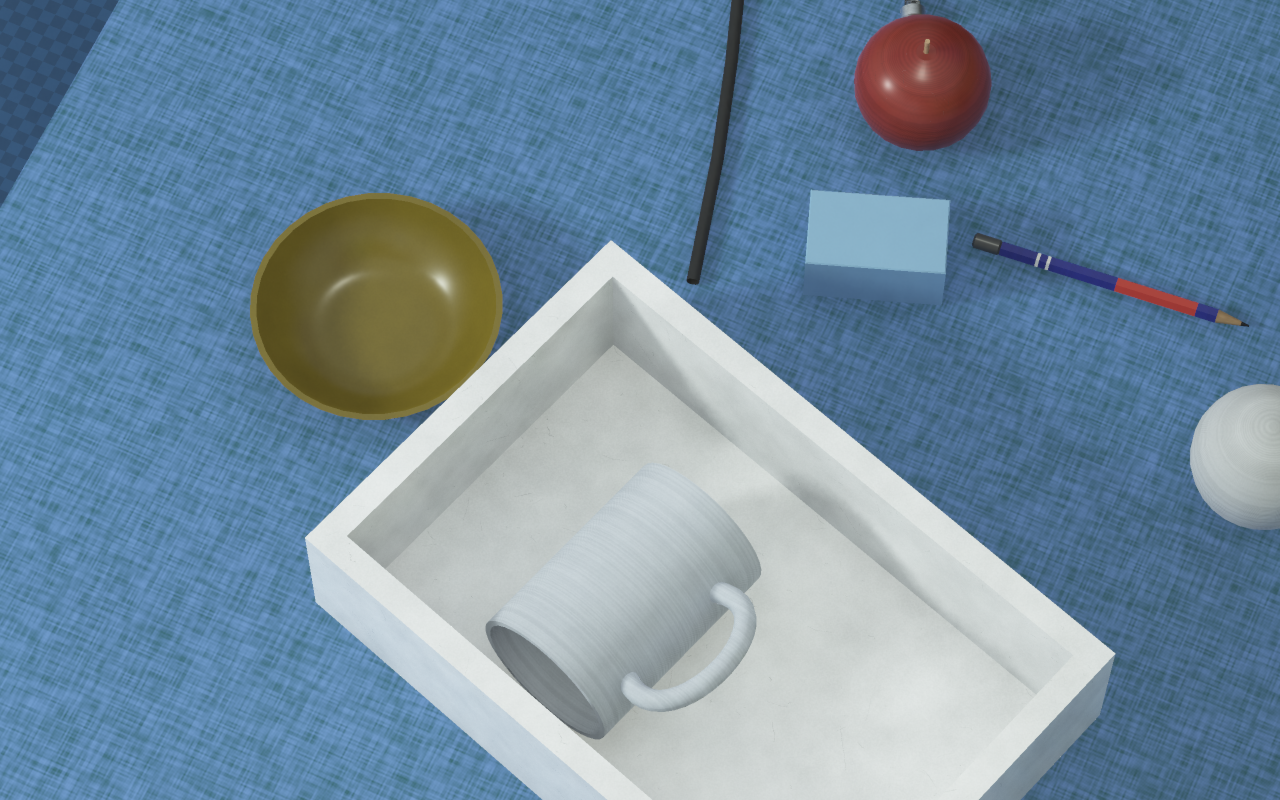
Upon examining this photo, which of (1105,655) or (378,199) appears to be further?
(378,199)

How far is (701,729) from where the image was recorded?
2073mm

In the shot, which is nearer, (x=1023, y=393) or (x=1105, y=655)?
(x=1105, y=655)

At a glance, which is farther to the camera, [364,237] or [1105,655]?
[364,237]

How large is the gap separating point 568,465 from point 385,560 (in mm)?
98

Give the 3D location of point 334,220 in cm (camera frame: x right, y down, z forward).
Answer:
(-14.3, -8.4, 215.7)

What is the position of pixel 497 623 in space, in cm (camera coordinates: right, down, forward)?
(-6.3, 9.9, 203.4)

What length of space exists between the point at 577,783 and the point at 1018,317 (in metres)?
0.334

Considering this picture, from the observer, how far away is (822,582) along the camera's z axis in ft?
6.902

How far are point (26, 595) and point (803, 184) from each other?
0.417 m

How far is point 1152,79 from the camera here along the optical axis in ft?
7.274

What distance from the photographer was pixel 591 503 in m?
2.120

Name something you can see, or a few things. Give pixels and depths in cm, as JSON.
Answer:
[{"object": "bowl", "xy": [376, 306], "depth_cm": 216.1}, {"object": "block", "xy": [876, 247], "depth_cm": 214.1}]

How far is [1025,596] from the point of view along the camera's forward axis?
6.637 ft

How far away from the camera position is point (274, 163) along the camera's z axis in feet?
7.210

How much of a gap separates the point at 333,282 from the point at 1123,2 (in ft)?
1.344

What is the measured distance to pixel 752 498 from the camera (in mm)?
2121

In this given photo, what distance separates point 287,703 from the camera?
6.830ft
